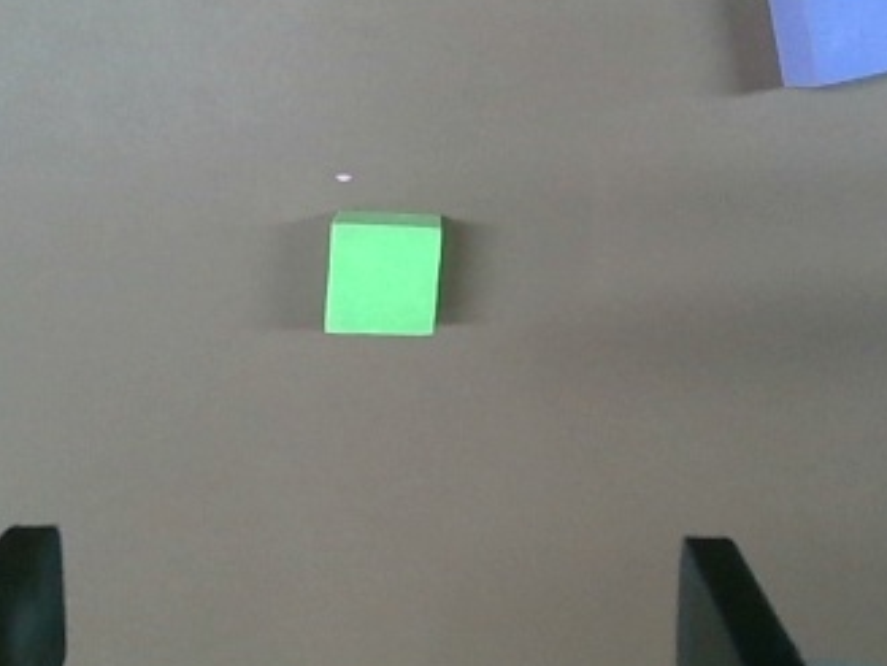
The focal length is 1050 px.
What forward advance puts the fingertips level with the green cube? 40.6 centimetres
